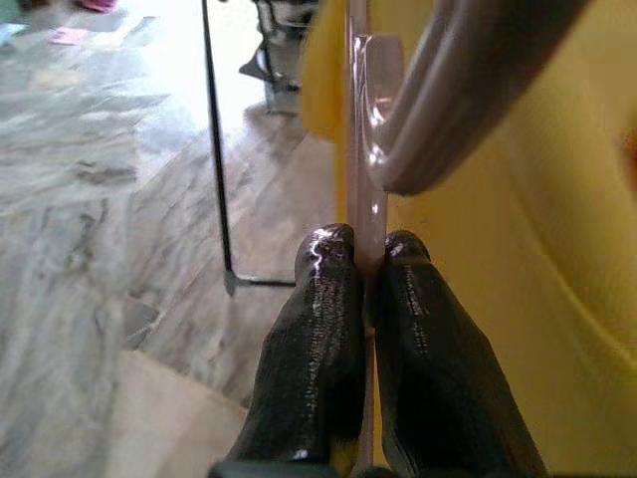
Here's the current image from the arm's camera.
<question>Find the depth of point <344, 307>. Measure in inches. Return JSON.</question>
<answer>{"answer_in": 2.7}</answer>
<question>What depth would a depth sensor at the camera report for point <252, 232>? Measure in inches. Return JSON.</question>
<answer>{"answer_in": 41.2}</answer>
<question>Tell me the distance between the camera and point <217, 176>. Measure in inches. Return JSON.</question>
<answer>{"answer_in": 30.9}</answer>
